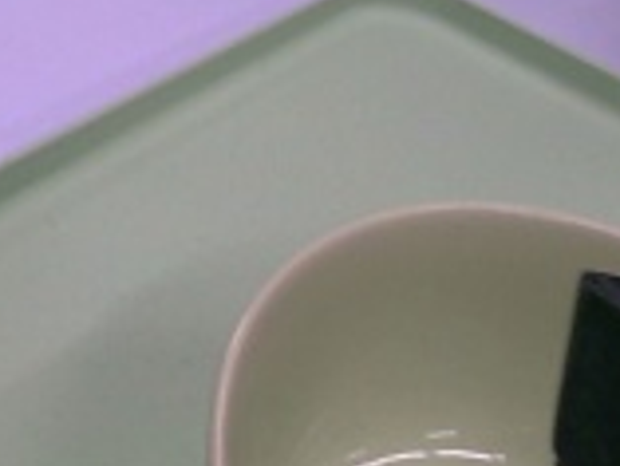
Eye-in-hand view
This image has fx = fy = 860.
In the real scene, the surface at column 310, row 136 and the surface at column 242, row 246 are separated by 6.0 centimetres, point to point.
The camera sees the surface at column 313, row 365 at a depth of 17.3 centimetres.
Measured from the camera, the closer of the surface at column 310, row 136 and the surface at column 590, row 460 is the surface at column 590, row 460.
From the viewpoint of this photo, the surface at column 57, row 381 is 19.0 centimetres away.
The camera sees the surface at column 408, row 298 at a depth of 17.8 centimetres.
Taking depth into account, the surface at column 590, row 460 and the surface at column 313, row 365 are 7.5 centimetres apart.
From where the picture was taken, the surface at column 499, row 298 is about 18.3 centimetres away.
